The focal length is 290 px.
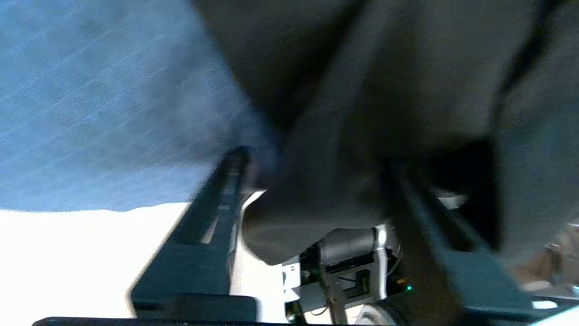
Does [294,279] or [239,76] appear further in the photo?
[294,279]

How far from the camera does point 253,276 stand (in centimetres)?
50.6

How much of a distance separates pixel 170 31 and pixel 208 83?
0.019 m

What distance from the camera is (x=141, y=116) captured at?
9.1 cm

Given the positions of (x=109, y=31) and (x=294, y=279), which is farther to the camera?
(x=294, y=279)

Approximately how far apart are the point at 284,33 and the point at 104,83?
0.167 feet

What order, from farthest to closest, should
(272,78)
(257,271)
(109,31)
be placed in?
(257,271) > (272,78) > (109,31)

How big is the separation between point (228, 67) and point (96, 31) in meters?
0.032

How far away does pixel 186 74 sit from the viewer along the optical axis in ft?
0.270

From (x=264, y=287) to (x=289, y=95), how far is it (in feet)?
1.600

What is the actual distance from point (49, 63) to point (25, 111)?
0.021 metres

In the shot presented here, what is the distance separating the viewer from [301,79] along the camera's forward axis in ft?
0.314

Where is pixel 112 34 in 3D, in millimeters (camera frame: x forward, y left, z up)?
(68, 42, 31)

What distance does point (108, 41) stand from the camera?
69 millimetres

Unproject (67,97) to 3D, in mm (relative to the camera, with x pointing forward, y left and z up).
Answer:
(81, 62, 19)

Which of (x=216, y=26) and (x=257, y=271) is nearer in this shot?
(x=216, y=26)

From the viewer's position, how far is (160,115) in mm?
93

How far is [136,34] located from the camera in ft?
0.227

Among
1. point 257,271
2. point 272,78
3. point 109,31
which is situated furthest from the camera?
point 257,271

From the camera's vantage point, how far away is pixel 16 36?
0.067 m

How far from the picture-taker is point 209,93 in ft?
0.299

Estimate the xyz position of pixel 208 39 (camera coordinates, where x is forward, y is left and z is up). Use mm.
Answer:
(75, 21, 33)
